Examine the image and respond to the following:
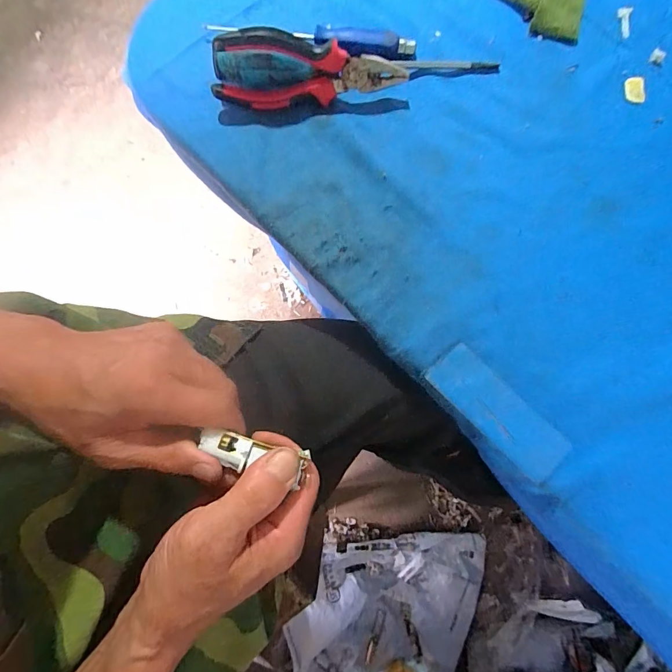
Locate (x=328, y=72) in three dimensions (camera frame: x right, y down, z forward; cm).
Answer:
(-0.6, -22.1, 33.8)

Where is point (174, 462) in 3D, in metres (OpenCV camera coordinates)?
(-0.095, 0.075, 0.237)

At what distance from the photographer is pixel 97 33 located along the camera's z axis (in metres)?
1.137

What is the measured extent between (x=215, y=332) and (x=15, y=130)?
1172 mm

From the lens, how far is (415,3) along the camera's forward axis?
0.384m

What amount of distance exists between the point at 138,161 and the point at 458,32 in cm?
96.2

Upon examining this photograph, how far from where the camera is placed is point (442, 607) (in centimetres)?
83.5

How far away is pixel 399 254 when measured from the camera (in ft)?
1.090

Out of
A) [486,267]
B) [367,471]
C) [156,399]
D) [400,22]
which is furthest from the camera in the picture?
[367,471]

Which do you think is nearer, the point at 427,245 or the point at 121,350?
the point at 121,350

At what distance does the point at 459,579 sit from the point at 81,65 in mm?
1644

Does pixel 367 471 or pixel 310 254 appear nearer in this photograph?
pixel 310 254

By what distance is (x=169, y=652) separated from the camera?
0.219 metres

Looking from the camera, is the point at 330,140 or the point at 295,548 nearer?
the point at 295,548

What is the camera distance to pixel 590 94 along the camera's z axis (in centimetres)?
36.7

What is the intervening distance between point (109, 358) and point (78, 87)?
1.308 meters

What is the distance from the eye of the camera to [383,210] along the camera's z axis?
1.118ft

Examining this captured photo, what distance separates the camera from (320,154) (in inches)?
14.02

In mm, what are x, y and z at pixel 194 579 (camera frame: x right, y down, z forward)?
(-75, 129, 213)

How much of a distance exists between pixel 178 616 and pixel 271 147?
1.149 ft

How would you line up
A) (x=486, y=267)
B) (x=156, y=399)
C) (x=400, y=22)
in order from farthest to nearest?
(x=400, y=22) > (x=486, y=267) > (x=156, y=399)

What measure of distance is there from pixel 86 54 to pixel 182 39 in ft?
3.489

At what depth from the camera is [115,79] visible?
115.1 centimetres
